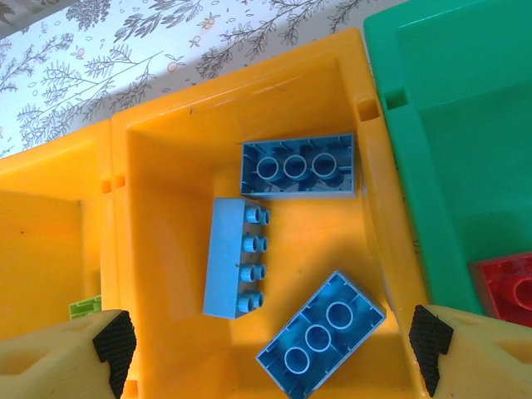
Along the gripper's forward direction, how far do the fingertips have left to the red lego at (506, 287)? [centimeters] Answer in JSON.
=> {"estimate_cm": 3.6}
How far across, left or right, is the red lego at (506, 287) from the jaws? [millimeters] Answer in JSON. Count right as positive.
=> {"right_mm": 99}
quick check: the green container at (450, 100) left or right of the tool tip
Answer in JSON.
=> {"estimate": "right"}
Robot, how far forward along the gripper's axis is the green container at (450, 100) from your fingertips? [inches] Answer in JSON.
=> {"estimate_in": 4.3}
